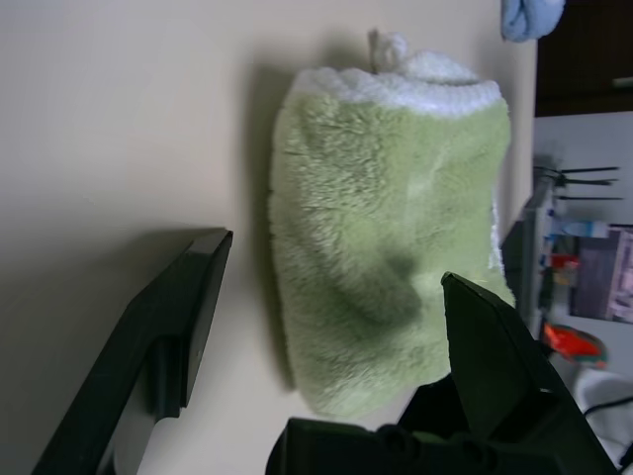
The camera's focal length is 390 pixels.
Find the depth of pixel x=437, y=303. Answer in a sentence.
I'd estimate 15.2 centimeters.
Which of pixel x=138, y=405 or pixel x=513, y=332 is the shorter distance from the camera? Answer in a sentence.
The closer one is pixel x=138, y=405.
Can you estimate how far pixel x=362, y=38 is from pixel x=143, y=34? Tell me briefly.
Looks like 11.1 centimeters.
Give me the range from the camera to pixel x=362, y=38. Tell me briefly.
Looks like 17.6 centimeters.
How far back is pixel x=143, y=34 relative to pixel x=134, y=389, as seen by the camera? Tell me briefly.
Looks like 3.0 centimeters.
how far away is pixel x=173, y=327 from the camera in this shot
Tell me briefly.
7.5 centimeters, roughly.
